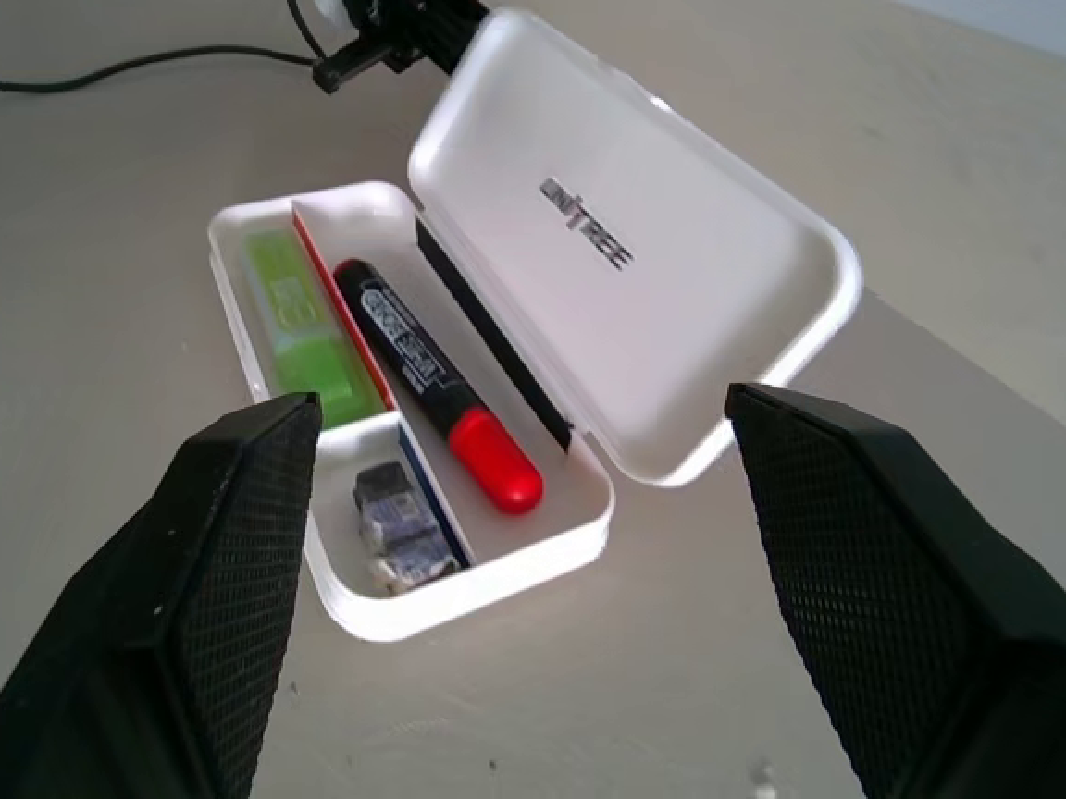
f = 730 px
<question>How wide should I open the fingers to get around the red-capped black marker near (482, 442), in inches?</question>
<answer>roughly 0.6 inches</answer>
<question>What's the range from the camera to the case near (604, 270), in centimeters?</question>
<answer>roughly 24.0 centimeters</answer>
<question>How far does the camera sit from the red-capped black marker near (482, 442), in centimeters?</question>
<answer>roughly 22.2 centimeters</answer>
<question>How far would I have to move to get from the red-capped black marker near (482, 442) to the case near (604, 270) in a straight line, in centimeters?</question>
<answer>roughly 7.0 centimeters</answer>
